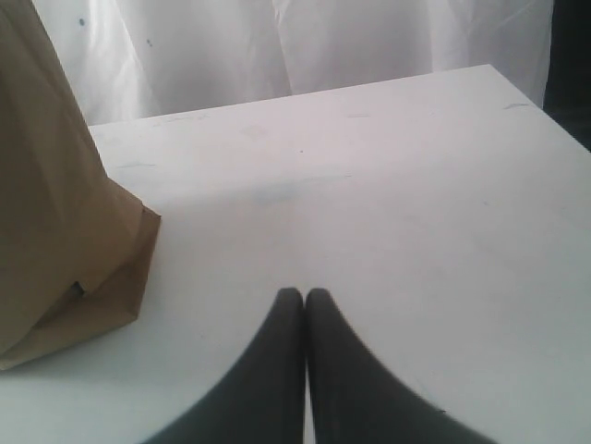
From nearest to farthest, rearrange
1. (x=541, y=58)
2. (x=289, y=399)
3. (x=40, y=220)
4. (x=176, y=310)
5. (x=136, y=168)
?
(x=289, y=399) < (x=40, y=220) < (x=176, y=310) < (x=136, y=168) < (x=541, y=58)

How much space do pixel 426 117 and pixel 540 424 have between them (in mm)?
438

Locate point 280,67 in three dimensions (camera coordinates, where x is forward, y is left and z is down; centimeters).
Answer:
(80.0, 2.6, -23.4)

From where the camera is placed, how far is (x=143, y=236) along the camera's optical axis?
0.470 metres

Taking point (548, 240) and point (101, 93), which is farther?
point (101, 93)

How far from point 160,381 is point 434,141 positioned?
411mm

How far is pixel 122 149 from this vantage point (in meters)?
0.700

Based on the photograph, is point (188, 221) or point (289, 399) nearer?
point (289, 399)

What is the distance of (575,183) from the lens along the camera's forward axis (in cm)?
44.7

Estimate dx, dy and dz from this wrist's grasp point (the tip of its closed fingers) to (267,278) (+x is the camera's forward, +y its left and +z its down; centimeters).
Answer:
(28.3, 2.4, 3.7)

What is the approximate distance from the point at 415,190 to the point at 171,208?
0.907 feet

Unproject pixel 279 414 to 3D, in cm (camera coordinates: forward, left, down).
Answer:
(6.3, 0.2, 2.9)

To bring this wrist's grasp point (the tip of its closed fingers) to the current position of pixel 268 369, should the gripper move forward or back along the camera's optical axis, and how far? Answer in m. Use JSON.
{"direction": "back", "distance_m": 0.044}

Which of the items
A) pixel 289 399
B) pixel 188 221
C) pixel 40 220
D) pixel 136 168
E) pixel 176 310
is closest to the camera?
pixel 289 399

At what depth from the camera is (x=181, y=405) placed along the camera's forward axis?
0.311 metres

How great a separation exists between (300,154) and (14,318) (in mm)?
364

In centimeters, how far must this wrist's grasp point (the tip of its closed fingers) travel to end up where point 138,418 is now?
24.5

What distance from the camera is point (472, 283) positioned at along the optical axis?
14.22 inches

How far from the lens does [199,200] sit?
0.537m

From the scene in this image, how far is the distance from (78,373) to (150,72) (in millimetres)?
587

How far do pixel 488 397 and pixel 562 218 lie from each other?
20.1cm

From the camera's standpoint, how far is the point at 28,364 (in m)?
0.364

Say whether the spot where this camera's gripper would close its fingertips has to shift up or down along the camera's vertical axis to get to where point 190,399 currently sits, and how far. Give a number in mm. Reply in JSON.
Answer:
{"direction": "down", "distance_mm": 104}

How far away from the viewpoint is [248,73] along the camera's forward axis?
807mm

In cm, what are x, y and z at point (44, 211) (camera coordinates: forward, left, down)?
(32.4, 17.6, 0.8)

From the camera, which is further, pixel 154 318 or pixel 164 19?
pixel 164 19

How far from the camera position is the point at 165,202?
1.789 ft
